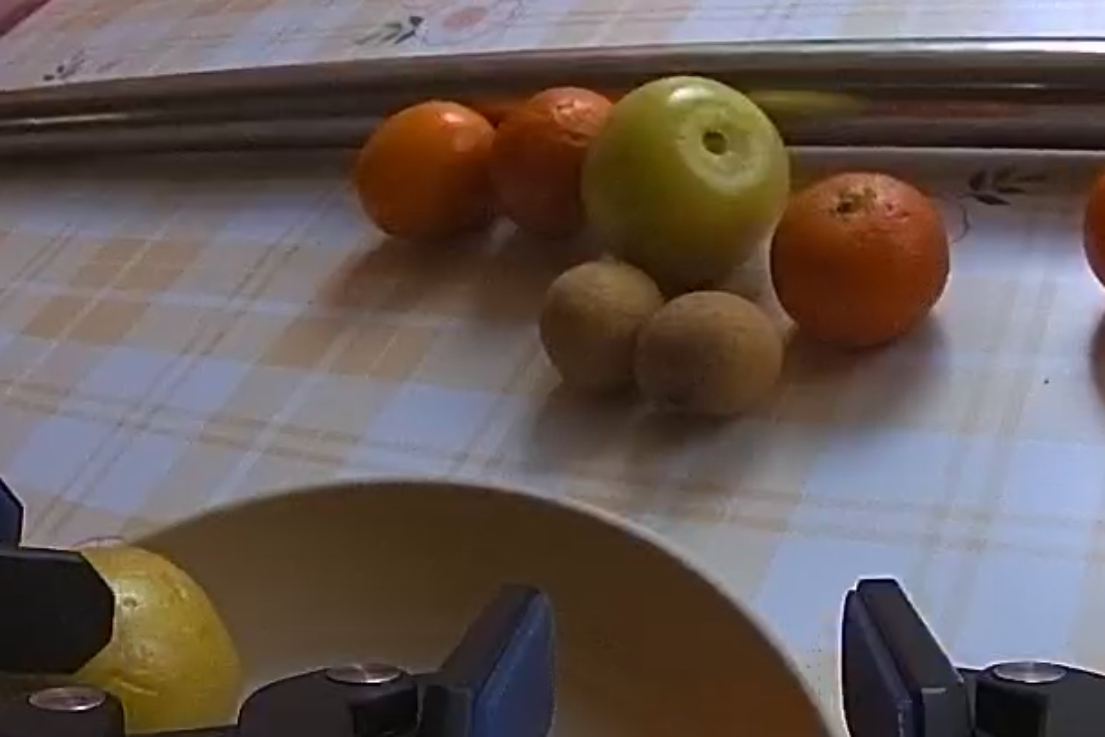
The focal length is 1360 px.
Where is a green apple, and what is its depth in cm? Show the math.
Location: (684, 184)
Endpoints: (633, 262), (741, 93)
Span in the image = √((741 - 633)² + (262 - 93)²) = 201 px
True span ≈ 4.6 cm
Distance from the camera = focal length · true span / span in the image = 1360 · 4.6 / 201 = 31.1 cm
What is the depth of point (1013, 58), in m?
0.317
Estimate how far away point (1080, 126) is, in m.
0.312
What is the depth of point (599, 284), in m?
0.290
